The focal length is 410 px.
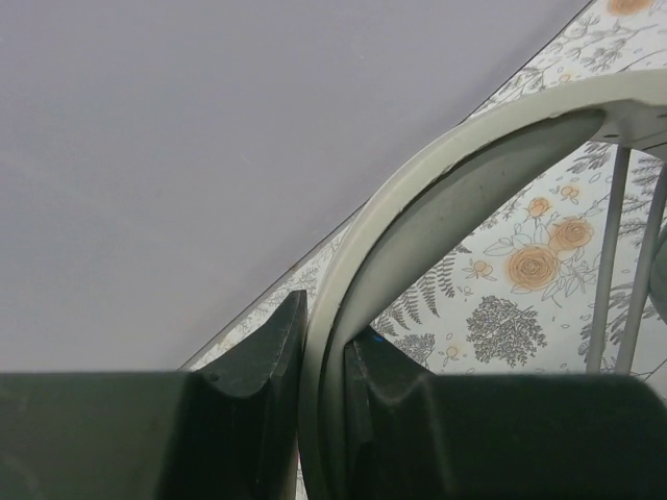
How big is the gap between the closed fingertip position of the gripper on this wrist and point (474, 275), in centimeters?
25.9

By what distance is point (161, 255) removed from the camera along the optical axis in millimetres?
457

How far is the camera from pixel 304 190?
1.540ft

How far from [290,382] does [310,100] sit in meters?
0.36

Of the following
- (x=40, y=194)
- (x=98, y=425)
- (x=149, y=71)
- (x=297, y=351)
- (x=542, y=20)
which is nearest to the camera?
(x=98, y=425)

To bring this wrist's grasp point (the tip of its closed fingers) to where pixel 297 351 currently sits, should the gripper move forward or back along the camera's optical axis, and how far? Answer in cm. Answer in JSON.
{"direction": "back", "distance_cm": 5.1}

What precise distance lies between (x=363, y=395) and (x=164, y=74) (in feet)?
1.18

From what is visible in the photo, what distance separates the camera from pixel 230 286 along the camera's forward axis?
0.52 meters

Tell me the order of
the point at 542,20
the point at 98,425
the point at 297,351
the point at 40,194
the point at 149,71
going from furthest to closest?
the point at 542,20 → the point at 40,194 → the point at 149,71 → the point at 297,351 → the point at 98,425

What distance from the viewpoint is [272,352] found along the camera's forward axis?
0.293 feet

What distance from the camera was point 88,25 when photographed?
30.2cm

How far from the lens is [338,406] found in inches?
4.18

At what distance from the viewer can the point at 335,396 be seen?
4.18 inches

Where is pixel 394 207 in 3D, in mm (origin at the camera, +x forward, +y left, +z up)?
(103, -17, 12)

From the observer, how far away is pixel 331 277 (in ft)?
0.35

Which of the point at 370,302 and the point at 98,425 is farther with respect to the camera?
the point at 370,302

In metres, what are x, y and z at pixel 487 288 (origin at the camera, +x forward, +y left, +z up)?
(0.358, -0.142, -0.030)

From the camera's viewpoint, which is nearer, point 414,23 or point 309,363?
point 309,363

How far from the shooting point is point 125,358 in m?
0.54

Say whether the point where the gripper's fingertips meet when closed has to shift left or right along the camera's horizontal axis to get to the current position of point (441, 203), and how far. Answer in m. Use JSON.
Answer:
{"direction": "right", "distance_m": 0.031}

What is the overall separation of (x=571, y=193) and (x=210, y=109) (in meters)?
0.33

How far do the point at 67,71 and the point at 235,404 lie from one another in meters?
0.37

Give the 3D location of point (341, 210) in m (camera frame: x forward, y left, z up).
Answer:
(0.502, -0.020, 0.052)

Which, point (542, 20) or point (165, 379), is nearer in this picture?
point (165, 379)

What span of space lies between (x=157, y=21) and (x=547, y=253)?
0.37 m

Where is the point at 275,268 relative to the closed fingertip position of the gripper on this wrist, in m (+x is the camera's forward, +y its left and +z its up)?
(0.377, 0.062, -0.001)

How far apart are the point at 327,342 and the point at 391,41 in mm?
371
